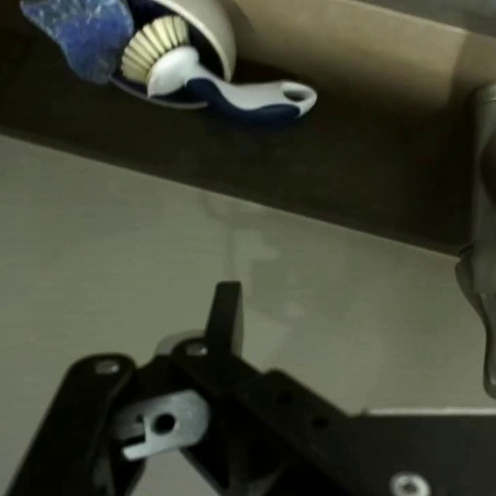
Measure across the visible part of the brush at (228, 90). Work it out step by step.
Real size ~ 13.7 cm
Endpoints: (131, 38), (285, 122)
Apparent size = sqrt((285 - 131)**2 + (122 - 38)**2) = 175 px
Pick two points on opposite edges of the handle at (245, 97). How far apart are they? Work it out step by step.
Real size ~ 10.2 cm
Endpoints: (185, 86), (309, 109)
Apparent size = sqrt((309 - 185)**2 + (109 - 86)**2) = 126 px
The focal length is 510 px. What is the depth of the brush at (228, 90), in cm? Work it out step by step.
Depth = focal length * real size / apparent size = 510 * 13.7 / 175 = 39.9 cm
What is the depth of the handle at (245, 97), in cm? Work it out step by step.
Depth = focal length * real size / apparent size = 510 * 10.2 / 126 = 41.3 cm
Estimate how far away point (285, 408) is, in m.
0.089
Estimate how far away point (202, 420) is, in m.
0.112
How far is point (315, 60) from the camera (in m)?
0.417
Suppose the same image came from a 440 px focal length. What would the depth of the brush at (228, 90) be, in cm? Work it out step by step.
Depth = focal length * real size / apparent size = 440 * 13.7 / 175 = 34.4 cm
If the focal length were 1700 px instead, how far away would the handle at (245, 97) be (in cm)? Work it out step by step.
Depth = focal length * real size / apparent size = 1700 * 10.2 / 126 = 137.6 cm
